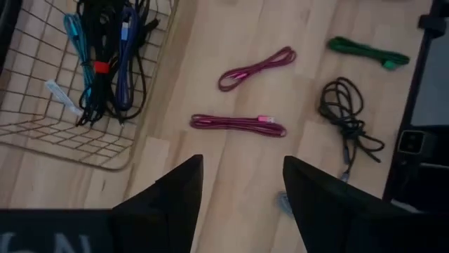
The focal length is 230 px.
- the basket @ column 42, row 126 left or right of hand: Left
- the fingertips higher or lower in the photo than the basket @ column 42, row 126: Lower
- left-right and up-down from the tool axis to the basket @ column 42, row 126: 0.32 meters to the left / 0.07 meters down
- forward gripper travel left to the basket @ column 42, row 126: 0.26 meters
